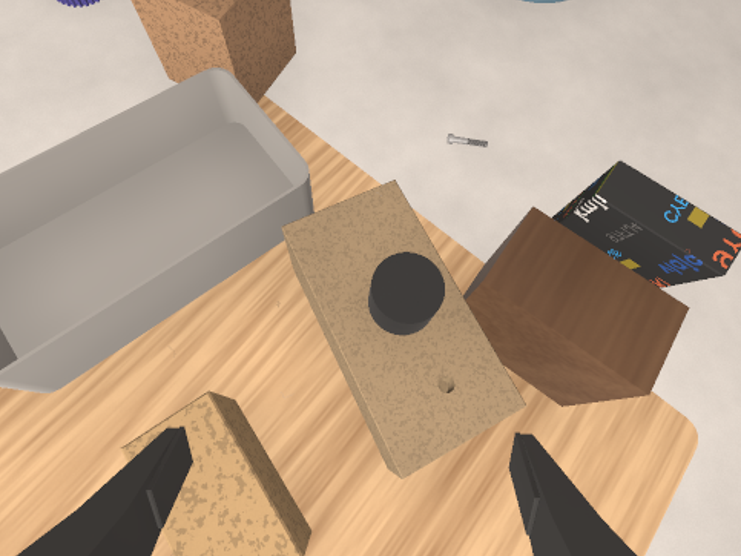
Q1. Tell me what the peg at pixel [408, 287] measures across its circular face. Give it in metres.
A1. 0.028 m.

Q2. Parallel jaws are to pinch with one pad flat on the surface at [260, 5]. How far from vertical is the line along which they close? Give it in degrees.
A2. 90 degrees.

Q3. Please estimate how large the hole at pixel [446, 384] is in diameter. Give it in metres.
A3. 0.007 m.

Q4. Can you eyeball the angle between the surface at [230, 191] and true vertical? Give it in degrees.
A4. 90 degrees.

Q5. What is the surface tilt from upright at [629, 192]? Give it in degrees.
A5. 76 degrees.

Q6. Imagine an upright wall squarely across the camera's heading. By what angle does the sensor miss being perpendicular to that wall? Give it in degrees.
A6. 19 degrees.

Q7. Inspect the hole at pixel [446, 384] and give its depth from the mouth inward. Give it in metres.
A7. 0.012 m.

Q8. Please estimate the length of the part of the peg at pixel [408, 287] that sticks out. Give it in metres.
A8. 0.021 m.

